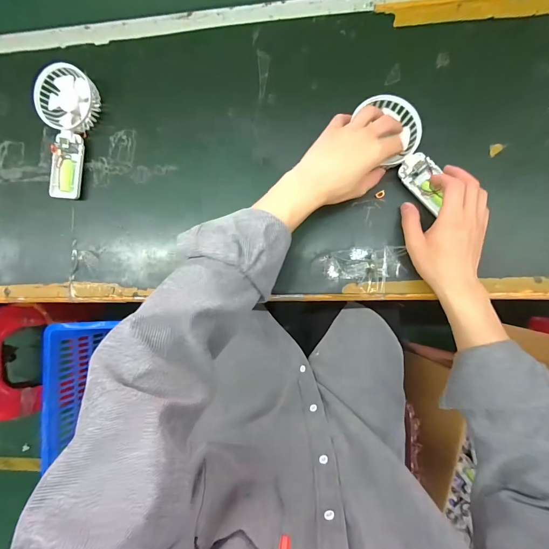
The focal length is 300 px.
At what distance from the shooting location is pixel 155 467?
20.5 cm

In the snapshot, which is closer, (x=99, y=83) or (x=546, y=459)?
(x=546, y=459)

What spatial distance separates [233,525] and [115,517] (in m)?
0.12

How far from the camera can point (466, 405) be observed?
34.4cm

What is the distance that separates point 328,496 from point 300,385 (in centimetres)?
16.2

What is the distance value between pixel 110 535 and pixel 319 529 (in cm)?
21.6

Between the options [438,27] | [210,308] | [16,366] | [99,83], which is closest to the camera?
[210,308]

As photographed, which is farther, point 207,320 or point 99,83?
point 99,83

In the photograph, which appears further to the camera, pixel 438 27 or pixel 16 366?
pixel 16 366

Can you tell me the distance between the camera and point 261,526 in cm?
27.7

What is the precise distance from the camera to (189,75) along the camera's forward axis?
45.0cm

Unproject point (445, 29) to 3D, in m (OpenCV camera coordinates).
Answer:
(0.234, -0.336, 0.417)

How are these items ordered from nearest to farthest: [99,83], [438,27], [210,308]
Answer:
[210,308] → [438,27] → [99,83]

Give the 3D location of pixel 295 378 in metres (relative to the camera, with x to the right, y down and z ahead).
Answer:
(0.034, 0.170, 0.497)

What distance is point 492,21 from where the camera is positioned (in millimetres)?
409

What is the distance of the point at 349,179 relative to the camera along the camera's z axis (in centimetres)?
33.6

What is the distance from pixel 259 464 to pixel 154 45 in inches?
23.79

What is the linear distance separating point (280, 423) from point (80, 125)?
531mm

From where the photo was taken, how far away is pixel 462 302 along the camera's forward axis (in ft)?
1.13

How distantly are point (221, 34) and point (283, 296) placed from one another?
0.40m

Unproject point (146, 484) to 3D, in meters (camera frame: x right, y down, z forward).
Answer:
(-0.084, 0.138, 0.199)

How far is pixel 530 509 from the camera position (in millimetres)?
276

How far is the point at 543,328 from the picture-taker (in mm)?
961
